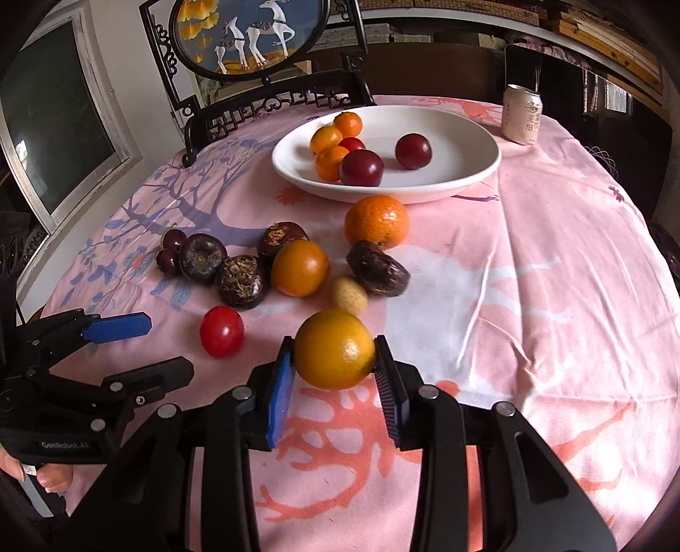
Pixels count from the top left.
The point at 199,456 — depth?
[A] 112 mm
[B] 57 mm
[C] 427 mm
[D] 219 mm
A
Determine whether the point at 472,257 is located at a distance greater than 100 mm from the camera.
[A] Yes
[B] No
A
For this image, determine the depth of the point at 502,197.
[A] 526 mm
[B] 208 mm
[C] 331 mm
B
